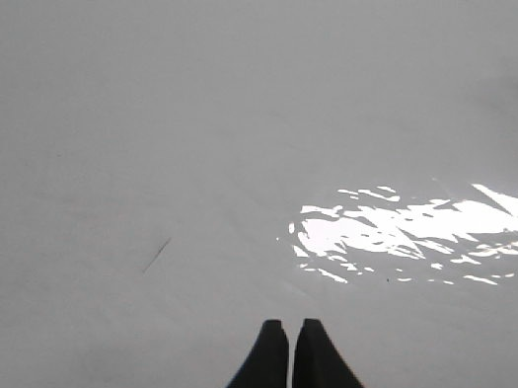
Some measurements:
Say how far the tool tip is from the faint short dark scratch at column 156, row 255.
99 mm.
